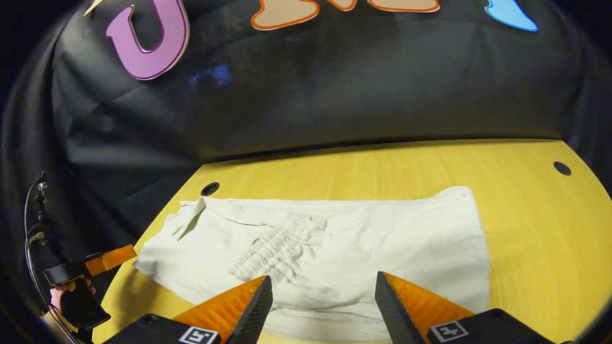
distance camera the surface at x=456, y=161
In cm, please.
Approx. 36.3 cm.
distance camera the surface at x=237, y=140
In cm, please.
Approx. 54.3 cm.
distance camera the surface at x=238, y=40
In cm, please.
Approx. 35.7 cm.
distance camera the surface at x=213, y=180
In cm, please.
Approx. 55.3 cm.
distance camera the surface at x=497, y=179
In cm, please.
Approx. 28.5 cm.
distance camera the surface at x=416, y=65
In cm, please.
Approx. 34.0 cm.
